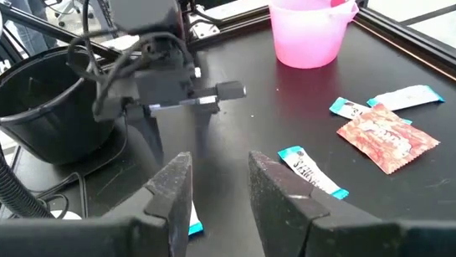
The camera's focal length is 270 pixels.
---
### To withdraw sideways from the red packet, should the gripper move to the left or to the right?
Left

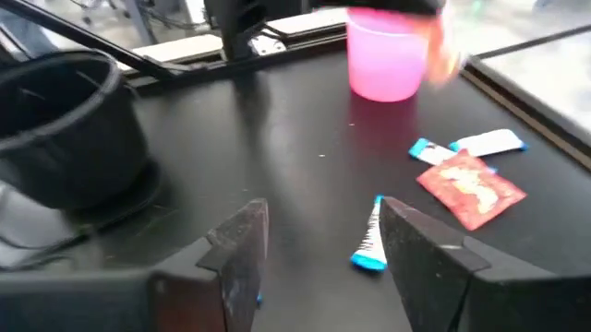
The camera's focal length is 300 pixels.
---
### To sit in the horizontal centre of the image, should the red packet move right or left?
Left

